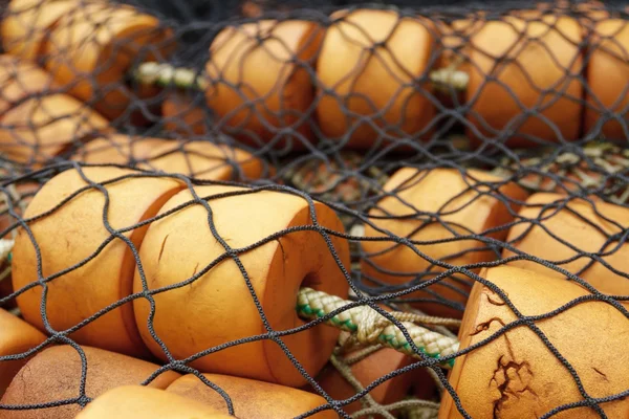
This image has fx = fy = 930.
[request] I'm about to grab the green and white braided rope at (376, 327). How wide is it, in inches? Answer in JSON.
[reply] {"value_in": 0.8}
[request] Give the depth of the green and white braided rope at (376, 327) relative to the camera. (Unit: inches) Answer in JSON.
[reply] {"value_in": 23.5}
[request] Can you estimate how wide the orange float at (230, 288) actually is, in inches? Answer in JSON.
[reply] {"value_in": 5.2}
